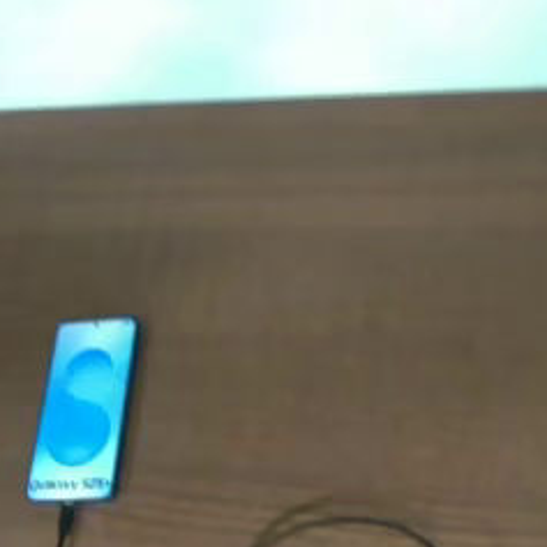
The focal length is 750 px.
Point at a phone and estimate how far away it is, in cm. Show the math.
Pixel: (84, 411)
Edges: (70, 501), (96, 321)
Apparent size = sqrt((96 - 70)**2 + (501 - 321)**2) = 182 px
True size ~ 15.5 cm
Distance = focal length * true size / apparent size = 750 * 15.5 / 182 = 63.9 cm
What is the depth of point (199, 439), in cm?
59.4
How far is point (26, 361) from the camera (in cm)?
64.8
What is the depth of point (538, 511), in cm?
53.3
